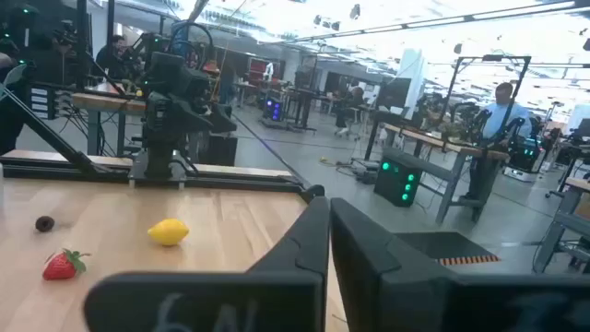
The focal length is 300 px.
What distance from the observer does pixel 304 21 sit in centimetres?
534.4

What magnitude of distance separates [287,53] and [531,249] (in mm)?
4591

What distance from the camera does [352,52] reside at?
17.877ft

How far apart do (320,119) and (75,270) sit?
5.403 meters

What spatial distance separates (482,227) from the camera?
3.479 meters

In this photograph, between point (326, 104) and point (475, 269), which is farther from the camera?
point (326, 104)

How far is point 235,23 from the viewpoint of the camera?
513.5 cm

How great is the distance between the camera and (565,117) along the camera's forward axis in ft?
15.680

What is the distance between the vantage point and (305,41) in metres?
5.441

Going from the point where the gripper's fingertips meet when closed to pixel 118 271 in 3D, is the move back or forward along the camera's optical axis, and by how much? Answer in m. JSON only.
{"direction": "forward", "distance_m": 0.302}

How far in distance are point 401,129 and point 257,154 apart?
6.557ft

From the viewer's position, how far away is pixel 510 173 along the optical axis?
5376mm

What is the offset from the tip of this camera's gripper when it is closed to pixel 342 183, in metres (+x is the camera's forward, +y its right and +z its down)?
(3.999, 0.655, 0.235)

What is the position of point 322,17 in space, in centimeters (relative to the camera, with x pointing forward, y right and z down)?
(534.4, 50.8, -266.2)

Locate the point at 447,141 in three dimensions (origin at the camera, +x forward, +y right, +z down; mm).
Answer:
(3521, 1818, -283)

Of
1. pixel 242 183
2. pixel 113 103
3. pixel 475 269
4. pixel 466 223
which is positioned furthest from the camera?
pixel 466 223

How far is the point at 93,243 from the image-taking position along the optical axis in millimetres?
463

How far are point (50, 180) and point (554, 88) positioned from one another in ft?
20.756

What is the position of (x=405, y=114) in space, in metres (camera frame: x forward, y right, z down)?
(4.272, 1.593, -0.725)

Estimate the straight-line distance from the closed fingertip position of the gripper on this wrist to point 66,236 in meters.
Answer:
0.519

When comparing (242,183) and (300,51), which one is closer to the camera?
(242,183)

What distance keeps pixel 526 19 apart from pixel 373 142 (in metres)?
2.982

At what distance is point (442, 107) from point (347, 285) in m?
4.441

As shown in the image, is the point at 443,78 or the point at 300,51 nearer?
the point at 443,78

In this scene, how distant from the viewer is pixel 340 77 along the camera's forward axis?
5512 millimetres

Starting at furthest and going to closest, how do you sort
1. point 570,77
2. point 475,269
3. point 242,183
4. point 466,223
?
point 570,77, point 466,223, point 475,269, point 242,183

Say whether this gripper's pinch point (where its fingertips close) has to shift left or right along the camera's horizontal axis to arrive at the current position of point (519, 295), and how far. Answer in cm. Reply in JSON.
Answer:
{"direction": "right", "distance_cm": 1.6}
